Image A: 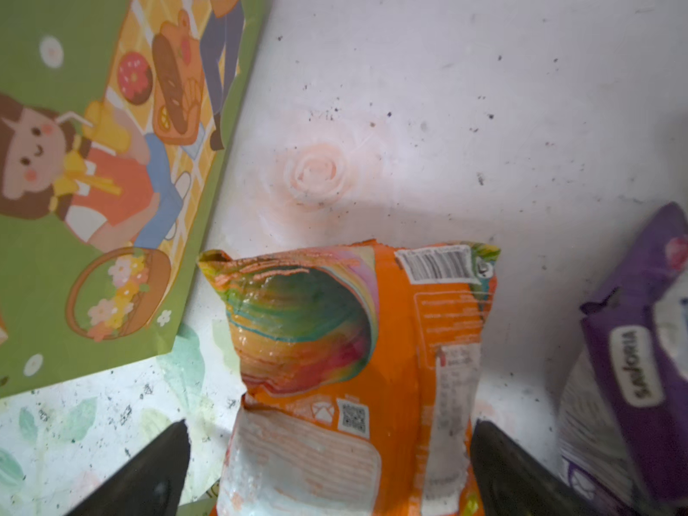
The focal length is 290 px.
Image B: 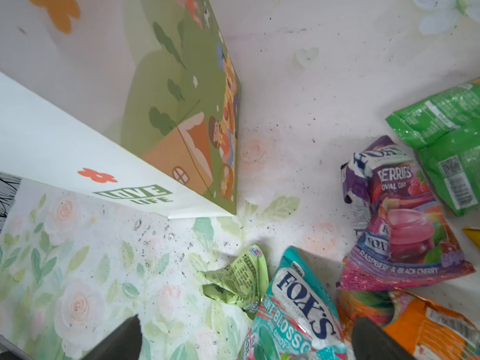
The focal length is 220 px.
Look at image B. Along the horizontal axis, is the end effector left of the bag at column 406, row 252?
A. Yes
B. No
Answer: A
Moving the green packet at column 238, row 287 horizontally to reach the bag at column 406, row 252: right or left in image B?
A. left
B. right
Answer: B
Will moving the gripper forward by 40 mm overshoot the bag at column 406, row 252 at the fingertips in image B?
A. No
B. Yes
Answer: A
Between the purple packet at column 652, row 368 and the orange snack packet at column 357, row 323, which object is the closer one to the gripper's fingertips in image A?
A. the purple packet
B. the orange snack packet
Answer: B
